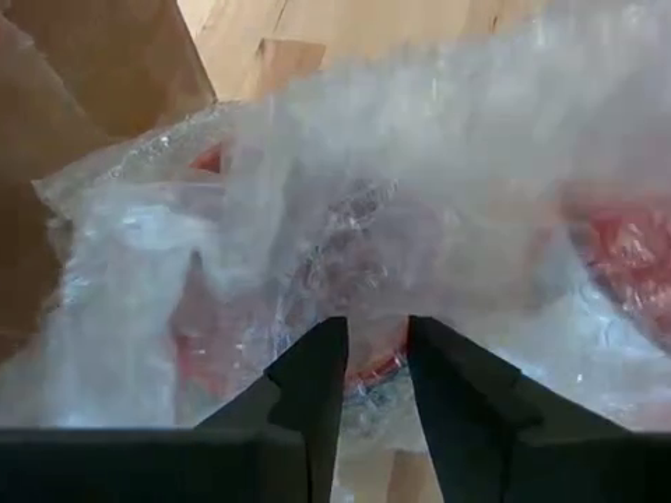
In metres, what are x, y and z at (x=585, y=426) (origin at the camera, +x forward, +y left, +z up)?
(0.057, -0.032, -0.022)

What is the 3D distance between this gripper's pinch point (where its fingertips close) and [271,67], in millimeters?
240

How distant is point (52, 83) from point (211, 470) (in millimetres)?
181

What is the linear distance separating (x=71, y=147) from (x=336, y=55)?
0.586 feet

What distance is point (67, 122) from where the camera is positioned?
7.01 inches

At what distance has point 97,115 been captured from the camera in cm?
19.3

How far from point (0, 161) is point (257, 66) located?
183 mm

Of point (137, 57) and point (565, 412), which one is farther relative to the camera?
point (137, 57)

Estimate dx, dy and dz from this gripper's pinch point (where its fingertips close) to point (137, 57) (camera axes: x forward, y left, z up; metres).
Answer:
(0.100, 0.102, 0.110)

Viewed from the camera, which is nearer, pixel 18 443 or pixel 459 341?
pixel 18 443

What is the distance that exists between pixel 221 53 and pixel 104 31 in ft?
0.43

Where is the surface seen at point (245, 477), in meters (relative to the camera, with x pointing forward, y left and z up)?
(0.035, 0.007, -0.018)

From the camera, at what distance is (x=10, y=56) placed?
0.484 ft

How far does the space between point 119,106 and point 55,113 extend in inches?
1.44

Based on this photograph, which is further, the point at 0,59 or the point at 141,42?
the point at 141,42

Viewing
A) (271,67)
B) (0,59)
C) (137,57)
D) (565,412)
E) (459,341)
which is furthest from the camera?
(271,67)

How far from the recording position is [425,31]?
0.984 ft

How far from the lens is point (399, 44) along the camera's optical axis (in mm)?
295

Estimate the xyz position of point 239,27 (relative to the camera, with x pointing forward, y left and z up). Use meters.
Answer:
(0.317, 0.067, 0.157)

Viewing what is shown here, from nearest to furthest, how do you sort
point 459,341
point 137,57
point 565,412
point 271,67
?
point 565,412 → point 459,341 → point 137,57 → point 271,67

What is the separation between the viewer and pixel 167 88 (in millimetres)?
234

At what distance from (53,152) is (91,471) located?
17.7 centimetres

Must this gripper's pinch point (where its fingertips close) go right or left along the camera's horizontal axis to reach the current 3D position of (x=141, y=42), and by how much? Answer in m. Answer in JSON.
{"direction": "left", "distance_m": 0.100}

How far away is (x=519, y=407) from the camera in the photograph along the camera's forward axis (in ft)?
0.21

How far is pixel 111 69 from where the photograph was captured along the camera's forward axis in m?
0.20

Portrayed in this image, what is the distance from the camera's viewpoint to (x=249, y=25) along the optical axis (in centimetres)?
31.7

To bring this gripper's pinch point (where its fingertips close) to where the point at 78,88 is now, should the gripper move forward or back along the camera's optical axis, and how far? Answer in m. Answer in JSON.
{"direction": "forward", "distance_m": 0.070}
